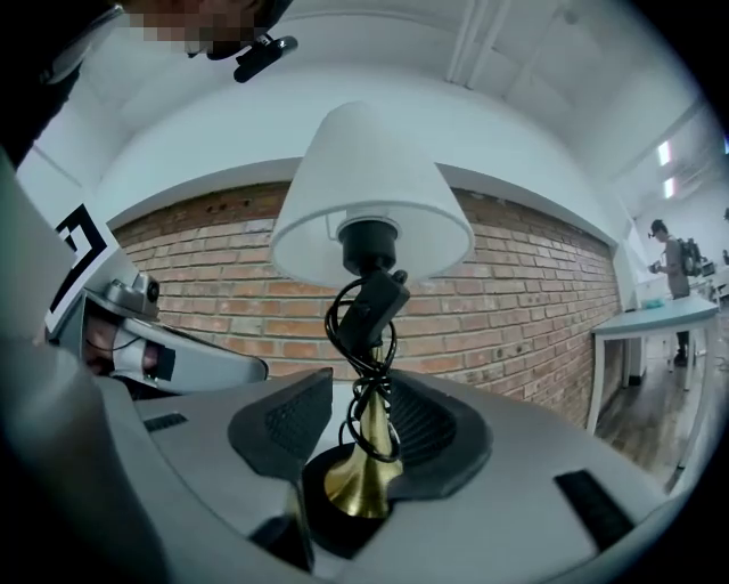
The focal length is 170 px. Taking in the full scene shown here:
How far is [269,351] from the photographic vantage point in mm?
446

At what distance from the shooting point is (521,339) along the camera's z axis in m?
0.507

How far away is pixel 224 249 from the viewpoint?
50.9 centimetres

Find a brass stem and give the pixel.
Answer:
(367, 480)

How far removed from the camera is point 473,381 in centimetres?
46.3

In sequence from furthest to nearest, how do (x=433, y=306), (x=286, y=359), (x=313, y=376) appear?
(x=433, y=306) → (x=286, y=359) → (x=313, y=376)

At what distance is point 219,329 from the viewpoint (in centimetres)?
44.6

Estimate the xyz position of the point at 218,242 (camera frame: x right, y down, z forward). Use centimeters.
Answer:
(-54.0, -17.1, 51.4)

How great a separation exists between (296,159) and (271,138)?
0.184 m

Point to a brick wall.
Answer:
(534, 307)

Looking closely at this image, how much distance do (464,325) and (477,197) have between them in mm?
570

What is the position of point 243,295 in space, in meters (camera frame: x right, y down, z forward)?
(-0.380, 0.023, 0.476)

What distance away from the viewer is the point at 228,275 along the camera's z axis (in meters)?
0.488

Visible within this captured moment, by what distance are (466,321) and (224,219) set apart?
0.953m

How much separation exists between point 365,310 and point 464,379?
1.790 ft

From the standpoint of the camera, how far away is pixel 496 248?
58.4 centimetres

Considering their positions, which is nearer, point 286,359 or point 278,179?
point 286,359

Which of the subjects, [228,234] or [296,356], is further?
[228,234]

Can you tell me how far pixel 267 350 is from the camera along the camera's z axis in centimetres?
44.5
